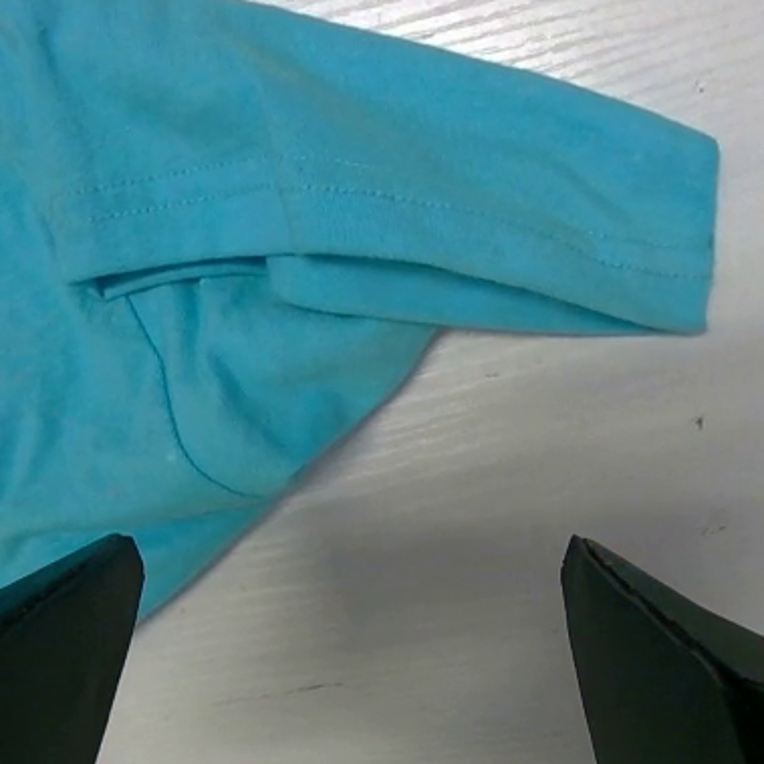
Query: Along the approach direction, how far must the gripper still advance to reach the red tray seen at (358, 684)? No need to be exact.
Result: No red tray visible
Query: Does this frame include the shirt?
Result: Yep
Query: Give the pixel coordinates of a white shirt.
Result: Not in view
Query: Give a pixel on the sleeve, and its distance along the optical axis in centimetres.
Result: (504, 204), 16 centimetres
